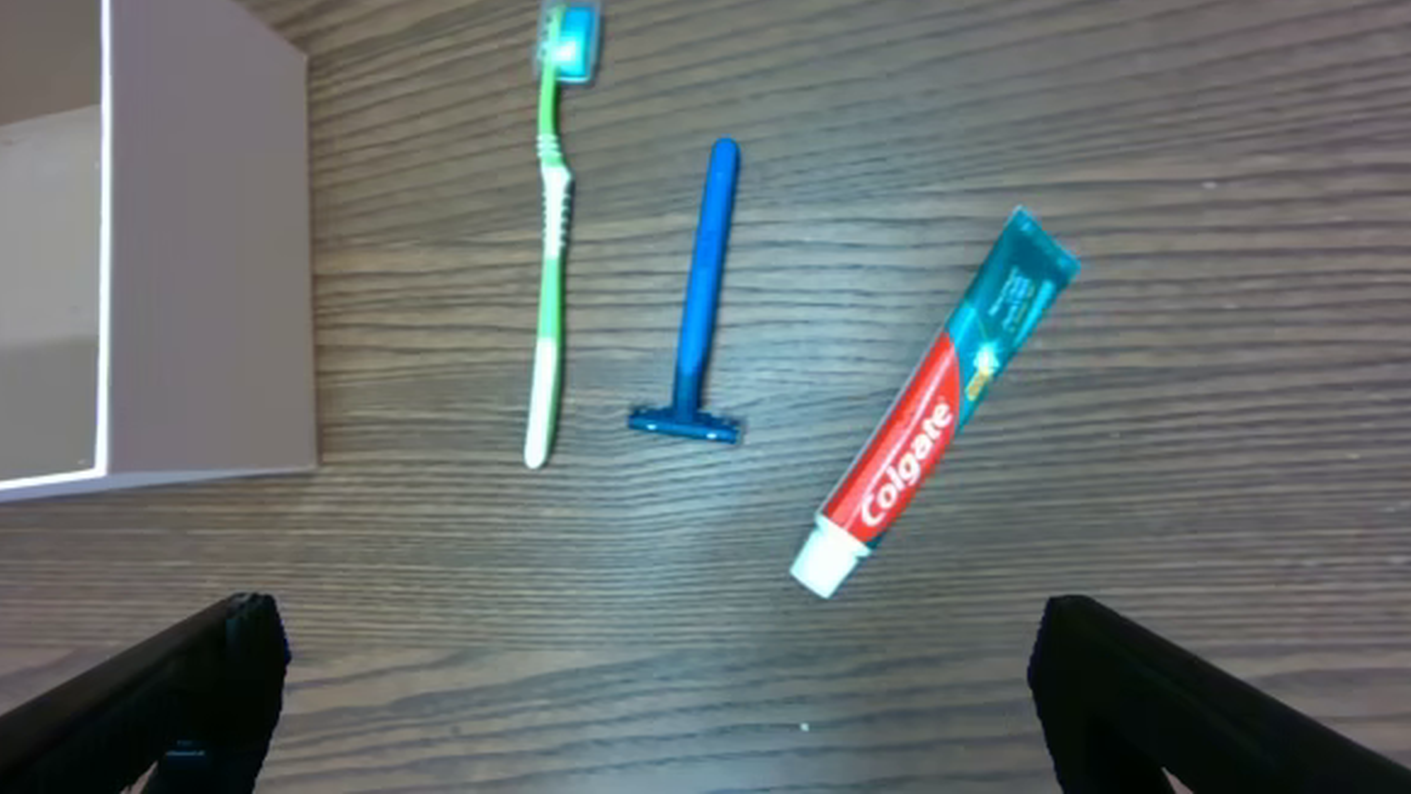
1. When the slanted toothpaste tube is dragged toward the photo's centre, which side of it leads, right or left?
left
2. Would shoving the slanted toothpaste tube leftward bring it closer to the middle of the picture?
yes
